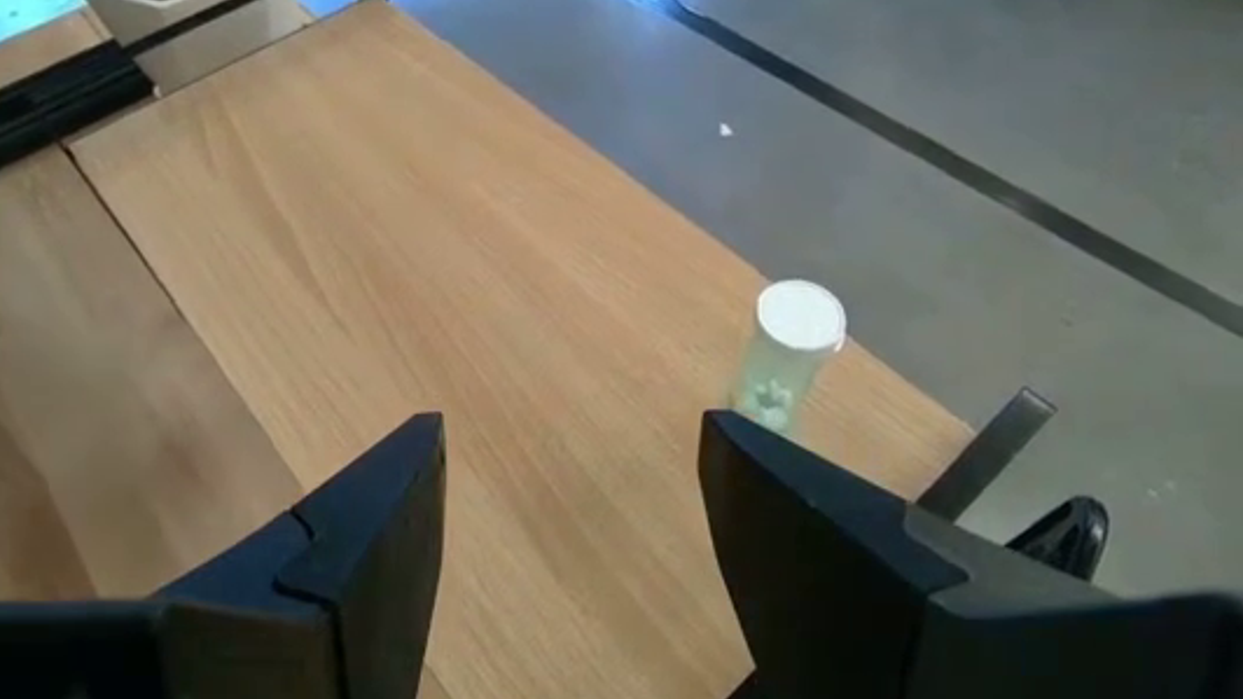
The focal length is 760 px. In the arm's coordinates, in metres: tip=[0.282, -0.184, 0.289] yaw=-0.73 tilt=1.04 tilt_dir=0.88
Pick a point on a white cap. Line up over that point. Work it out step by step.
White cap: at (802, 314)
Spot straight below the gripper: (583, 689)
Offset right in the image: about 0.072 m
Offset up in the image: about 0.090 m
Image right, in the arm's axes = (cos(yaw), sin(yaw)) = (cos(-0.73), sin(-0.73)) = (0.745, -0.667)
Image up, in the arm's axes = (-sin(yaw), cos(yaw)) = (0.667, 0.745)
Move = offset right * image right + offset up * image up = 0.072 * (0.745, -0.667) + 0.090 * (0.667, 0.745) = (0.114, 0.019) m
Goal = tip + move = (0.282, -0.184) + (0.114, 0.019) = (0.396, -0.165) m
Length of the move = sqrt(0.114^2 + 0.019^2) = 0.116 m
Already lined up (within 0.02 m)? 0.116 >= 0.02, so no
